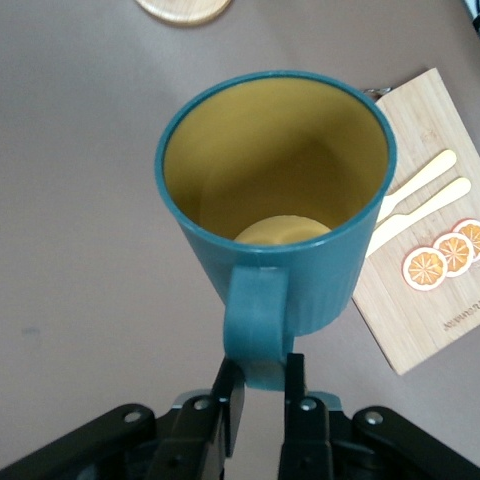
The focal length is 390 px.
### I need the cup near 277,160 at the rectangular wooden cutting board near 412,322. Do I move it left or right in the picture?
right

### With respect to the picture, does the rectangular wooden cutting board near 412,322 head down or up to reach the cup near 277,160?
up

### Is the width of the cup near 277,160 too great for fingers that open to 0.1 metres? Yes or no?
no

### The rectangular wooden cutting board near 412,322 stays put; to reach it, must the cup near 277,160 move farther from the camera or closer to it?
farther

